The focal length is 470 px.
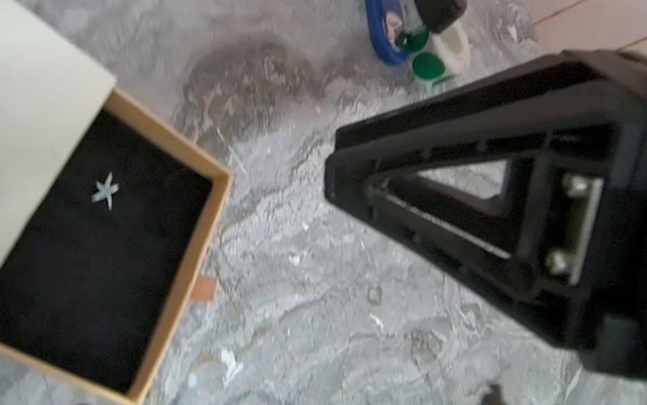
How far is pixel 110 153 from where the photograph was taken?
0.171m

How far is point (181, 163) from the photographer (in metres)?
0.189

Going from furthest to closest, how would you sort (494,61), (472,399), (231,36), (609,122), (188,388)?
(494,61), (472,399), (231,36), (188,388), (609,122)

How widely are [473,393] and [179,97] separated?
0.263 meters

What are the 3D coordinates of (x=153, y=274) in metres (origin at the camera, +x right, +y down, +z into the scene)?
(-0.063, 0.024, 0.174)

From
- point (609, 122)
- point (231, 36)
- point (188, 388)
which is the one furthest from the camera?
point (231, 36)

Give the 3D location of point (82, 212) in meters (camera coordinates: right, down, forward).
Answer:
(-0.085, 0.003, 0.161)

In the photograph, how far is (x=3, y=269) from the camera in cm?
14.1

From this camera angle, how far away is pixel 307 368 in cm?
24.8

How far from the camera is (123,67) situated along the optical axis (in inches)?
8.02

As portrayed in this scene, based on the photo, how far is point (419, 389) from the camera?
0.304 m

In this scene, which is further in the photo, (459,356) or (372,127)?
(459,356)

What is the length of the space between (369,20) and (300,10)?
0.067m

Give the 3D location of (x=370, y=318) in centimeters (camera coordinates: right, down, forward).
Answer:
(2.5, 6.1, 28.5)

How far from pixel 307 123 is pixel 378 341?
124 mm

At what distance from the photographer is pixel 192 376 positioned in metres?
0.204

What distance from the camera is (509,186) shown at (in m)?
0.152

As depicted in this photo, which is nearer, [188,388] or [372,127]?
[372,127]

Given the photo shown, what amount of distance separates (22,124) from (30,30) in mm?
31

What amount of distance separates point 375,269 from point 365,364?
0.050m

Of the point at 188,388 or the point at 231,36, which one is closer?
the point at 188,388

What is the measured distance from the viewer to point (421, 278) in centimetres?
32.6

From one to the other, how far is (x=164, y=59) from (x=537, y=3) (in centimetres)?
57.5
